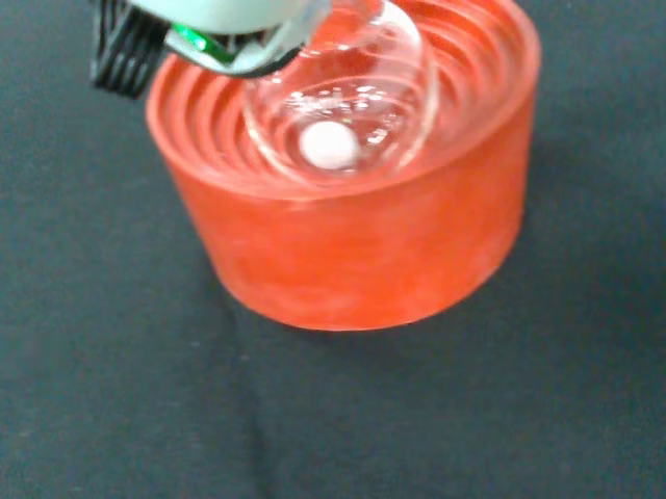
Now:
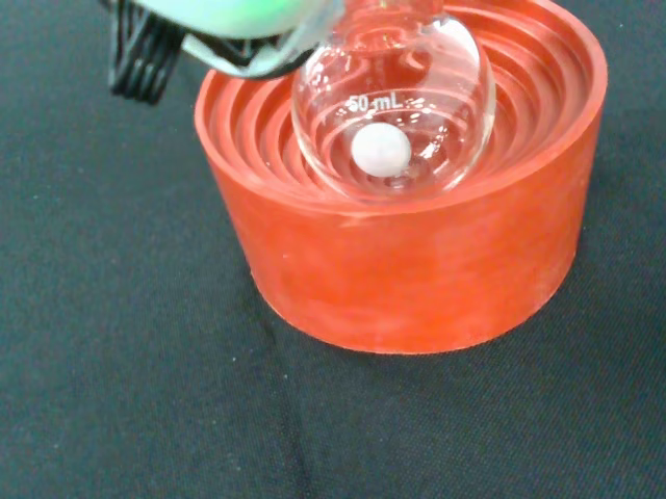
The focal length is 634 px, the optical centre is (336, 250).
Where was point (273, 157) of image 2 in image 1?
[227, 148]
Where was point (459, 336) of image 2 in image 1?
[407, 310]
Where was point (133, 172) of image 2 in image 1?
[95, 167]
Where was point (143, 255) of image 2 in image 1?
[105, 248]
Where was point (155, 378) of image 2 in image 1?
[119, 366]
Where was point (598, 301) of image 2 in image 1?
[540, 272]
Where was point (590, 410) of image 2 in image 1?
[530, 374]
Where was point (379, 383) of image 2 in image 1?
[333, 359]
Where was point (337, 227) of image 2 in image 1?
[284, 211]
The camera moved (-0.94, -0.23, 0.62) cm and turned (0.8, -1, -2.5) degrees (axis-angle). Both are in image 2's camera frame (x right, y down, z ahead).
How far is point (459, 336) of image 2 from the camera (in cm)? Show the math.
In image 1: (407, 310)
Lens distortion: small
Corrected for the turn = (407, 310) rotated by (-0.8, 1, 2.5) degrees = (415, 322)
Parallax in x = 415 - 459 = -44 px
Pixels from centre = 415 - 336 = 79 px
Depth = (focal length * move right - pixels from centre * move ahead) / parallax = (634 * (-0.94) - 79 * 0.62) / (-44) = (-595.96 - 48.98) / (-44) = -644.94 / (-44) = 14.7 cm
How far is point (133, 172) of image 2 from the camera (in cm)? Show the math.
In image 1: (95, 167)
Lens distortion: small
Corrected for the turn = (95, 167) rotated by (-0.8, 1, 2.5) degrees = (112, 166)
Parallax in x = 112 - 133 = -21 px
Pixels from centre = 112 - 336 = -224 px
Depth = (focal length * move right - pixels from centre * move ahead) / parallax = (634 * (-0.94) - (-224) * 0.62) / (-21) = (-595.96 - (-138.88)) / (-21) = -457.08 / (-21) = 21.8 cm
